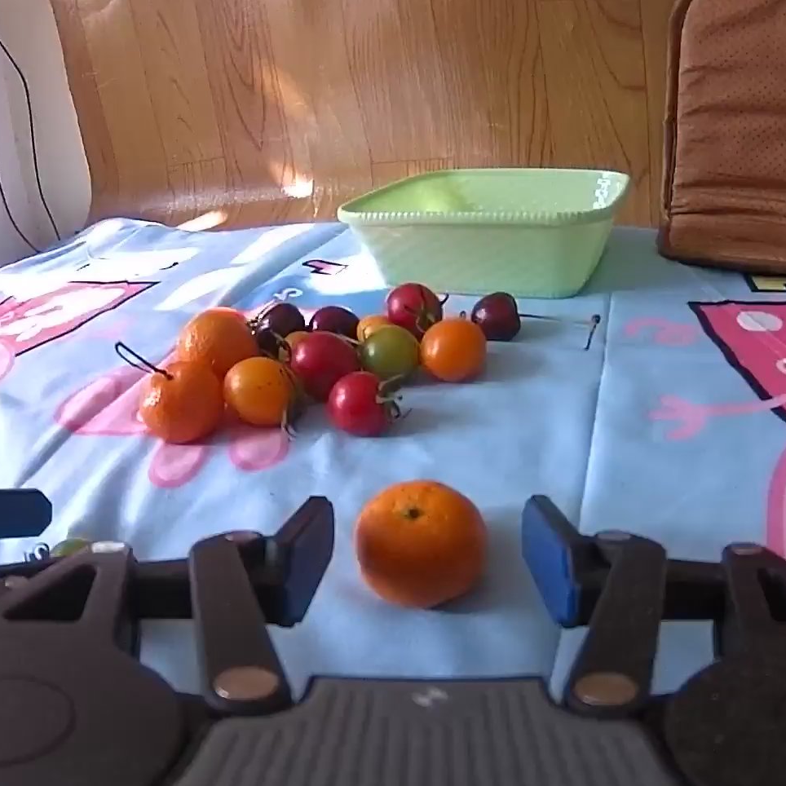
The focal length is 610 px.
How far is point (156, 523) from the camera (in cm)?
20.7
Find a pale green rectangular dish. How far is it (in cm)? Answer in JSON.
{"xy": [518, 231], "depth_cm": 32.2}
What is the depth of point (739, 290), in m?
0.34
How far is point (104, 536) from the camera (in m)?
0.20
